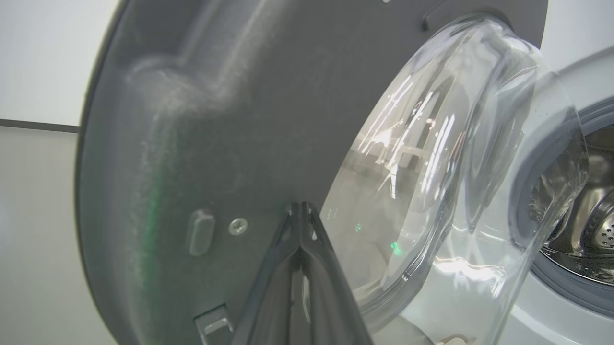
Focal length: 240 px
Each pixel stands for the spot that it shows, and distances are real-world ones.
Pixel [555, 304] and pixel [547, 288] are 0.03 m apart.
Pixel [564, 30] and pixel [529, 332] are 0.46 m apart.
The camera's distance to pixel [529, 332] comes out to 0.37 m.
Out of pixel [564, 30] and pixel [547, 288], the one further from the camera is pixel [547, 288].
From the lens, pixel [555, 304] is about 0.36 m away.
